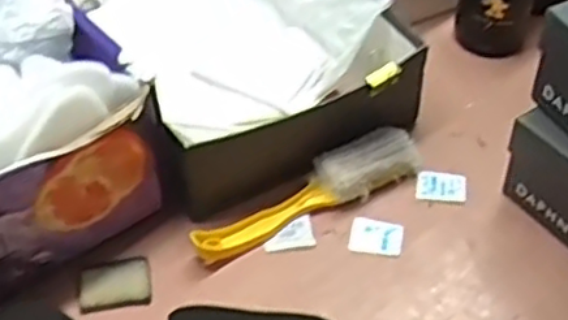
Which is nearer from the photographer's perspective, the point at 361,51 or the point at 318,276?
the point at 318,276

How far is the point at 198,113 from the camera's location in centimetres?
86.9

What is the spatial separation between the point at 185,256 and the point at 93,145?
138mm

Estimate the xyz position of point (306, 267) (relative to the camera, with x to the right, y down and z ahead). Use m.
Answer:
(0.020, 0.094, 0.722)

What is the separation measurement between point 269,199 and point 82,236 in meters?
0.204

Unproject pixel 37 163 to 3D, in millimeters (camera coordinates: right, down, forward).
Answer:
(-180, 3, 617)

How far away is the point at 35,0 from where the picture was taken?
0.682 m

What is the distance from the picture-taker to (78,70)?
2.087ft

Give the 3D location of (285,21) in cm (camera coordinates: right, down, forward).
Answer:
(0.2, -13.8, 84.0)

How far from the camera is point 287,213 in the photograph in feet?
2.486

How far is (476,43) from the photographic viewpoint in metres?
0.909

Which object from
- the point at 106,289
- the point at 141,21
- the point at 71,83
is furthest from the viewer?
the point at 141,21

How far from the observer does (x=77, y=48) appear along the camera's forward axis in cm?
70.8

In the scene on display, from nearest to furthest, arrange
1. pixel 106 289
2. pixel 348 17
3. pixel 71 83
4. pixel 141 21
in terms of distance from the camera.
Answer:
pixel 71 83, pixel 106 289, pixel 348 17, pixel 141 21

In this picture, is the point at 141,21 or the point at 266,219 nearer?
the point at 266,219

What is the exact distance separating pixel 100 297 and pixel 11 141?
168mm

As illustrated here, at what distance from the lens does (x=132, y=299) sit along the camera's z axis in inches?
27.60

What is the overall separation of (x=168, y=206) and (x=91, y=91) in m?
0.143

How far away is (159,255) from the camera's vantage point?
2.373 ft

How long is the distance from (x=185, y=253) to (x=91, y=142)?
0.459 feet

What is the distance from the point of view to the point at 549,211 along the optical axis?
2.380 feet

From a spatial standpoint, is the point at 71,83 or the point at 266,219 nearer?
the point at 71,83

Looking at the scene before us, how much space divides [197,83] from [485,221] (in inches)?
12.73
